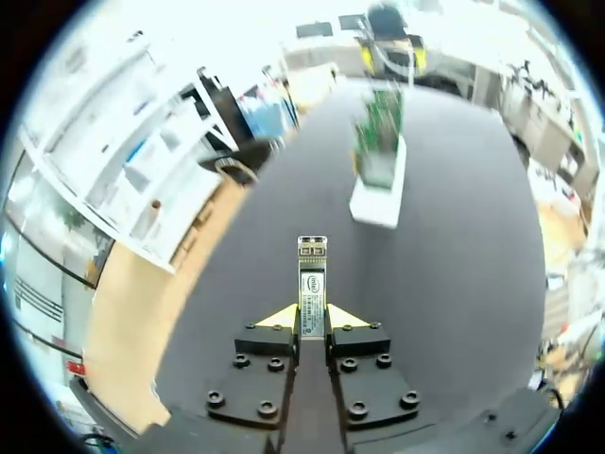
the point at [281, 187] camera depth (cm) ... 40.4
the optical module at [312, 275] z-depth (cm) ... 10.0
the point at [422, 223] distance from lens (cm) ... 30.0
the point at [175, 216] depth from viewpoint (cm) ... 137.3
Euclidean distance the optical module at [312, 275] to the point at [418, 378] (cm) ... 24.3
